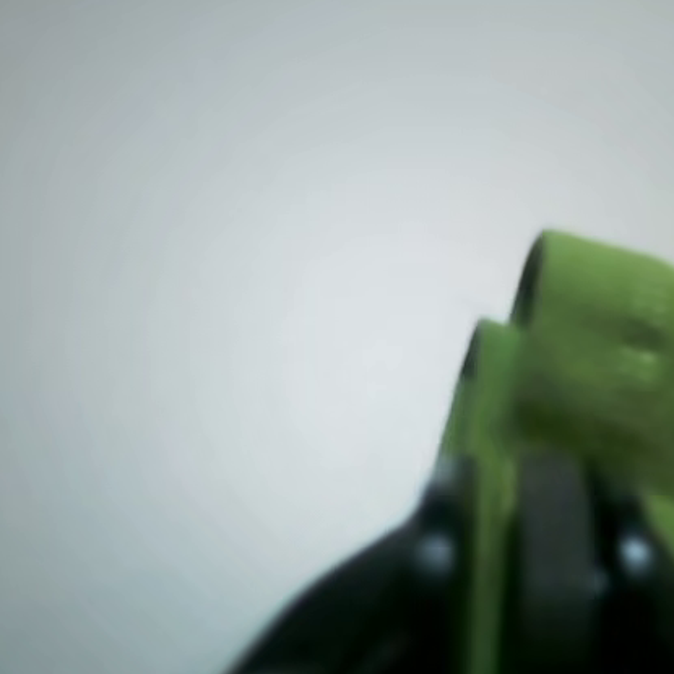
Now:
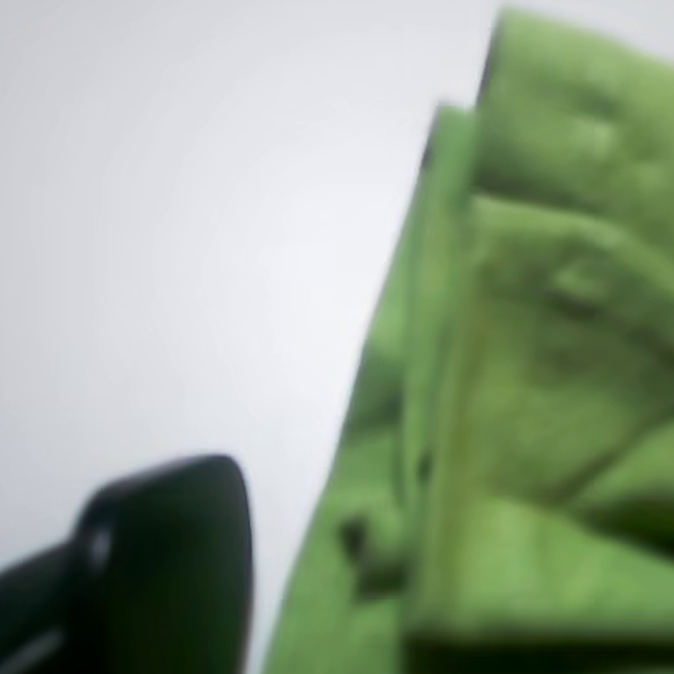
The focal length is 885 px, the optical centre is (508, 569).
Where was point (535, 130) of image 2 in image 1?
[578, 363]
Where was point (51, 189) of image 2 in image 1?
[75, 393]
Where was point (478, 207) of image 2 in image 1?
[520, 441]
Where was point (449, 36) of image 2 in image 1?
[474, 219]
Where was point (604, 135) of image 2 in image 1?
[650, 364]
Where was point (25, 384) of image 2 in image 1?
[50, 603]
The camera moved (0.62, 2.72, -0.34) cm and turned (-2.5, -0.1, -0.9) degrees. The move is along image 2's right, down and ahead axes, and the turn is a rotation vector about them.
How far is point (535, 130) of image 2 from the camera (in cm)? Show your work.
Same point in image 1: (578, 363)
Lens distortion: small
Corrected for the turn = (578, 363) rotated by (2.5, 0.1, 0.9) degrees = (584, 323)
Shift in y = 323 - 130 = 193 px
Pixels from centre = 323 - 569 = -246 px
Depth = (focal length × move down - pixels from centre × move ahead) / shift = (885 × 2.72 - (-246) × (-0.34)) / 193 = (2407.2 - 83.64) / 193 = 2323.56 / 193 = 12.0 cm
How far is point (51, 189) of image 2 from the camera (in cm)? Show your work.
Same point in image 1: (75, 393)
Lens distortion: small
Corrected for the turn = (75, 393) rotated by (2.5, 0.1, 0.9) degrees = (76, 346)
Shift in y = 346 - 189 = 157 px
Pixels from centre = 346 - 569 = -223 px
Depth = (focal length × move down - pixels from centre × move ahead) / shift = (885 × 2.72 - (-223) × (-0.34)) / 157 = (2407.2 - 75.82) / 157 = 2331.38 / 157 = 14.8 cm
